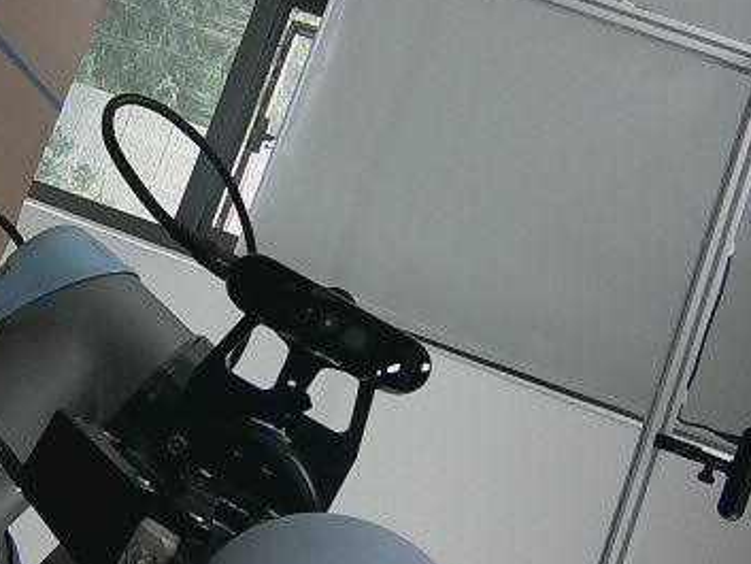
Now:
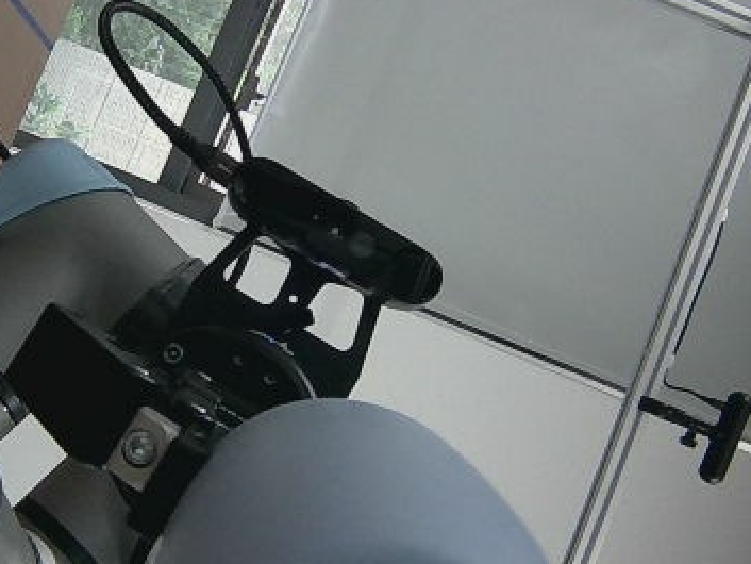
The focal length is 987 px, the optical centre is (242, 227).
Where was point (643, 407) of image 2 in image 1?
[659, 444]
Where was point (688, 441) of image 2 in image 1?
[705, 477]
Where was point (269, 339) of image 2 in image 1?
[268, 426]
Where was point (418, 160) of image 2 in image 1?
[428, 196]
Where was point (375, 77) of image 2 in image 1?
[382, 116]
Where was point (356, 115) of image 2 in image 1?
[365, 154]
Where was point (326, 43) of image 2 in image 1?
[333, 84]
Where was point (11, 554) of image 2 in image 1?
out of view
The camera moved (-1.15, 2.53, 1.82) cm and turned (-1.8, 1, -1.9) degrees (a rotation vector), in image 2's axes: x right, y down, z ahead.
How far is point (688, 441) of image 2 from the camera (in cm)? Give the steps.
Same point in image 1: (705, 477)
Lens distortion: small
Without the rotation = (705, 477) rotated by (1.8, -1, 1.9) degrees = (673, 457)
Disparity in y = 457 - 441 = 16 px
Pixels from centre = 457 - 227 = 230 px
Depth = (focal length × move down - pixels from centre × move ahead) / disparity = (987 × 2.53 - 230 × 1.82) / 16 = (2497.11 - 418.6) / 16 = 2078.51 / 16 = 129.9 cm
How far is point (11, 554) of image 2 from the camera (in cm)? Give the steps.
Same point in image 1: out of view, so can't triangulate
Estimated depth ≈ 55.3 cm
